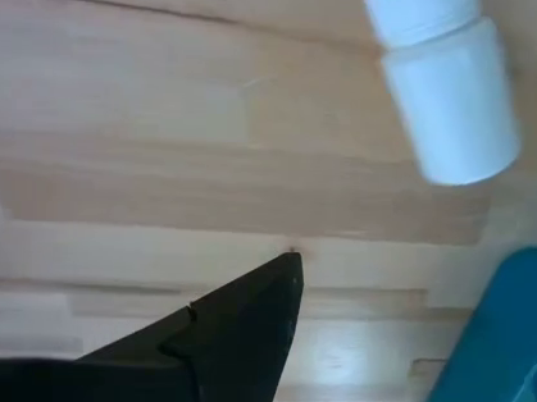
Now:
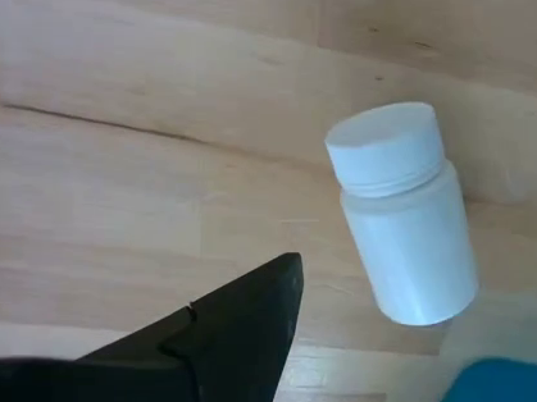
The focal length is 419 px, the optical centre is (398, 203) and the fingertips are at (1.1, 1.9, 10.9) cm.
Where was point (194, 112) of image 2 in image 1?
out of view
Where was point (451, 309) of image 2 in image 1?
[492, 166]
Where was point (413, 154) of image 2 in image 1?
out of view
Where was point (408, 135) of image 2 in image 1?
out of view
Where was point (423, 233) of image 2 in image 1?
[461, 80]
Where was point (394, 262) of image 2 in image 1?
[433, 113]
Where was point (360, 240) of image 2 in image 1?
[400, 91]
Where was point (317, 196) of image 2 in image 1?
[356, 75]
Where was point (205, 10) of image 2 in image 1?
out of view
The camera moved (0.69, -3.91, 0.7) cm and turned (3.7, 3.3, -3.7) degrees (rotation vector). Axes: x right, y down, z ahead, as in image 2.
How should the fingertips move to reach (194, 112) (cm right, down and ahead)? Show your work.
Match in image 1: out of view, so can't triangulate
Estimated depth: about 14.4 cm
Right of the camera = (x - centre x) * depth / focal length = (194 - 398) * 14.4 / 419 = -7.0 cm
Down from the camera = (y - centre y) * depth / focal length = (112 - 203) * 14.4 / 419 = -3.1 cm
From the fingertips = (right, down, depth) - fingertips = (-7.0, -3.1, 14.4) - (1.1, 1.9, 10.9) = (-8.1, -5.0, 3.5) cm
If I closed now, would that point be between the fingertips? no
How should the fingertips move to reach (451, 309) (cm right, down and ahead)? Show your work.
Match in image 1: (492, 166)
Lens distortion: small
With the camera's turn undone = (492, 166) rotated by (-3.7, -3.3, 3.7) degrees = (468, 199)
Disparity in y = 199 - 309 = -110 px
Pixels from centre = 199 - 203 = -4 px
Depth = (focal length * move down - pixels from centre * move ahead) / disparity = (419 * (-3.91) - (-4) * 0.7) / (-110) = (-1638.29 - (-2.8)) / (-110) = -1635.49 / (-110) = 14.9 cm
Right of the camera = (x - centre x) * depth / focal length = (451 - 398) * 14.9 / 419 = 1.9 cm
Down from the camera = (y - centre y) * depth / focal length = (309 - 203) * 14.9 / 419 = 3.8 cm
From the fingertips = (right, down, depth) - fingertips = (1.9, 3.8, 14.9) - (1.1, 1.9, 10.9) = (0.8, 1.9, 4.0) cm
If I closed now, would that point be between the fingertips? no
